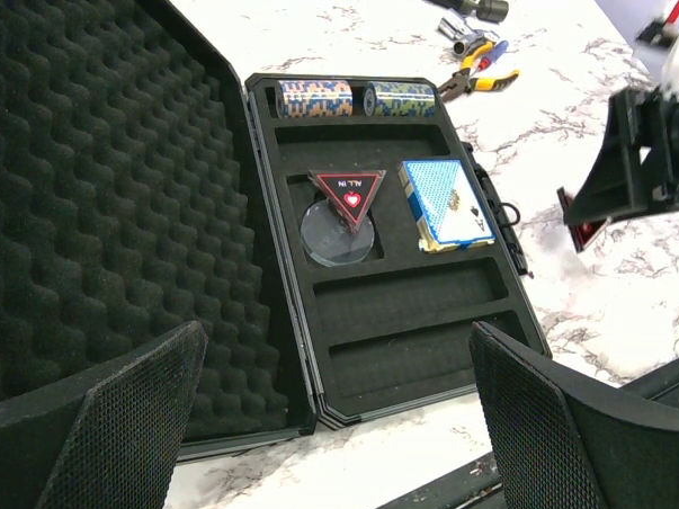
fingertips to the red-black triangle located at x=350, y=190 under 14 centimetres?
No
